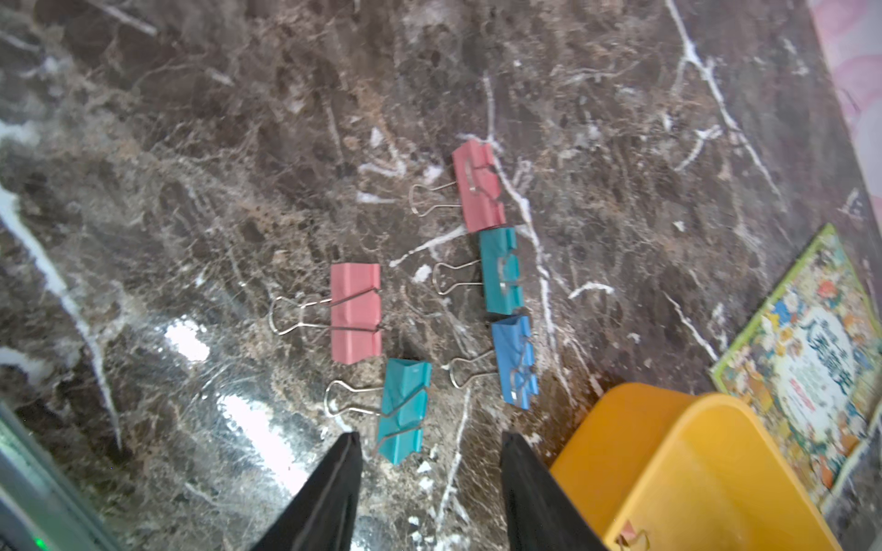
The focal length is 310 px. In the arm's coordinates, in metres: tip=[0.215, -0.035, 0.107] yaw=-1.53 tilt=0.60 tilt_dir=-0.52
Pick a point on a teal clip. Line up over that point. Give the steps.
Teal clip: pixel (409, 375)
Spot straight below the gripper: (376, 369)
Offset right in the picture ≈ 0.016 m
Offset up in the picture ≈ -0.001 m
Picture right, in the arm's axes = (cos(yaw), sin(yaw)) = (cos(-1.53), sin(-1.53)) = (0.041, -0.999)
Picture up, in the arm's axes = (-sin(yaw), cos(yaw)) = (0.999, 0.041)
Move = offset right × picture right + offset up × picture up = 0.016 × (0.041, -0.999) + (-0.001) × (0.999, 0.041) = (0.000, -0.016) m
Goal = tip + move = (0.215, -0.035) + (0.000, -0.016) = (0.215, -0.051) m
Distance to move = √(0.000² + (-0.016)²) = 0.016 m
Lined up before the move (within 0.02 m)? 0.016 < 0.02, so yes
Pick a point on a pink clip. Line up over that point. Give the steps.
Pink clip: pixel (473, 157)
Spot straight below the gripper: (376, 369)
Offset right in the picture ≈ 0.054 m
Offset up in the picture ≈ 0.119 m
Picture right, in the arm's axes = (cos(yaw), sin(yaw)) = (cos(-1.53), sin(-1.53)) = (0.041, -0.999)
Picture up, in the arm's axes = (-sin(yaw), cos(yaw)) = (0.999, 0.041)
Move = offset right × picture right + offset up × picture up = 0.054 × (0.041, -0.999) + 0.119 × (0.999, 0.041) = (0.121, -0.049) m
Goal = tip + move = (0.215, -0.035) + (0.121, -0.049) = (0.336, -0.084) m
Distance to move = √(0.121² + (-0.049)²) = 0.131 m
Lined up before the move (within 0.02 m)? 0.131 ≥ 0.02, so no
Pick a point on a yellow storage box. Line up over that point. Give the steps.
Yellow storage box: pixel (721, 479)
Spot straight below the gripper: (376, 369)
Offset right in the picture ≈ 0.278 m
Offset up in the picture ≈ -0.103 m
Picture right, in the arm's axes = (cos(yaw), sin(yaw)) = (cos(-1.53), sin(-1.53)) = (0.041, -0.999)
Picture up, in the arm's axes = (-sin(yaw), cos(yaw)) = (0.999, 0.041)
Move = offset right × picture right + offset up × picture up = 0.278 × (0.041, -0.999) + (-0.103) × (0.999, 0.041) = (-0.091, -0.282) m
Goal = tip + move = (0.215, -0.035) + (-0.091, -0.282) = (0.124, -0.317) m
Distance to move = √((-0.091)² + (-0.282)²) = 0.296 m
Lined up before the move (within 0.02 m)? 0.296 ≥ 0.02, so no
